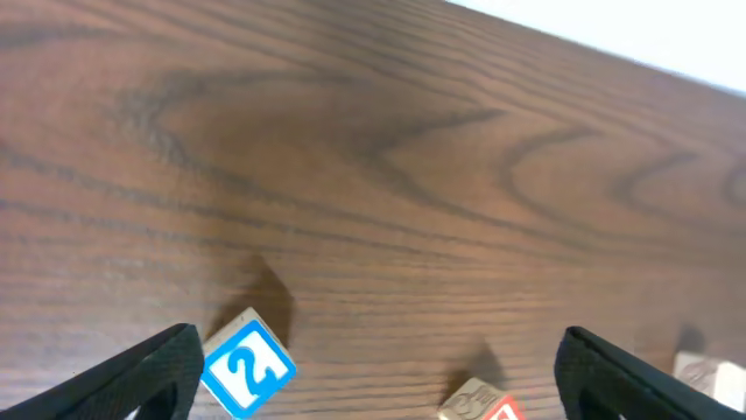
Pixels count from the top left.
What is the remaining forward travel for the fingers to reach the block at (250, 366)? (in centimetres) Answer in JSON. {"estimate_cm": 3.8}
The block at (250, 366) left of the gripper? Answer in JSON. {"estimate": true}
